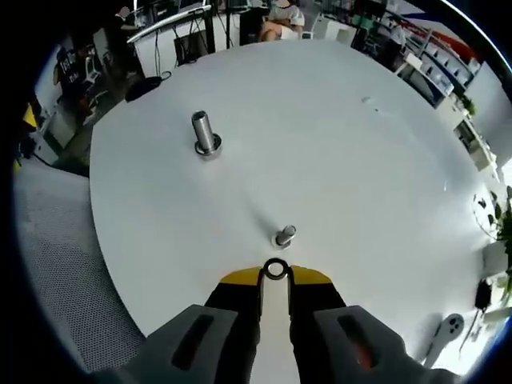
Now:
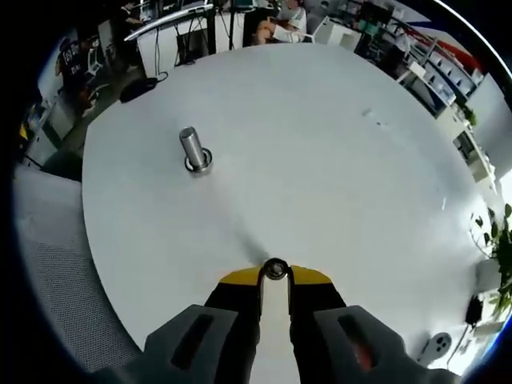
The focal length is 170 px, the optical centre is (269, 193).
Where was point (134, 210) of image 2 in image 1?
[143, 197]
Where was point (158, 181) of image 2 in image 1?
[167, 168]
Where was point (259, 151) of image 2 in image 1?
[267, 137]
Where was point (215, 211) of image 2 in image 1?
[226, 193]
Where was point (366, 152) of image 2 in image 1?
[368, 137]
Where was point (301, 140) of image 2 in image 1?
[305, 126]
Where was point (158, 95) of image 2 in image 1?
[164, 92]
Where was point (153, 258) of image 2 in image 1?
[163, 244]
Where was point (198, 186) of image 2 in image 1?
[209, 170]
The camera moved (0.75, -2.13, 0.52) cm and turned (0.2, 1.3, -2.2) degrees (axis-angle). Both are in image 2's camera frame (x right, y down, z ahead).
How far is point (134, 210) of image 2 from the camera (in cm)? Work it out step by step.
In image 1: (143, 197)
Lens distortion: too large to triangulate
Estimated depth ≈ 16.5 cm
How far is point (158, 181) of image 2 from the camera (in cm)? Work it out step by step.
In image 1: (167, 168)
Lens distortion: too large to triangulate
Estimated depth ≈ 18.5 cm
